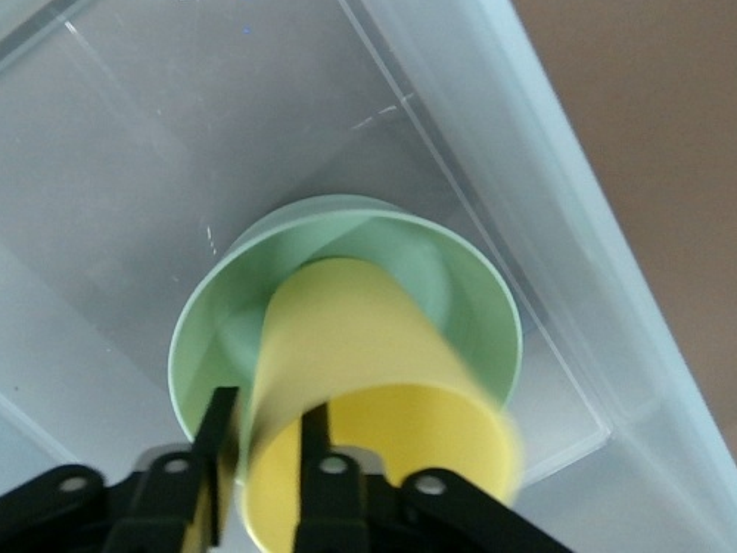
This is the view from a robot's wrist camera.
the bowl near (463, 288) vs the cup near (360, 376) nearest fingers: The cup
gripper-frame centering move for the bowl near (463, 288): 6.9 cm to the right and 2.7 cm up
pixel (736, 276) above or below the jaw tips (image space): Above
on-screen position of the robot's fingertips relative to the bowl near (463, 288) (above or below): Below
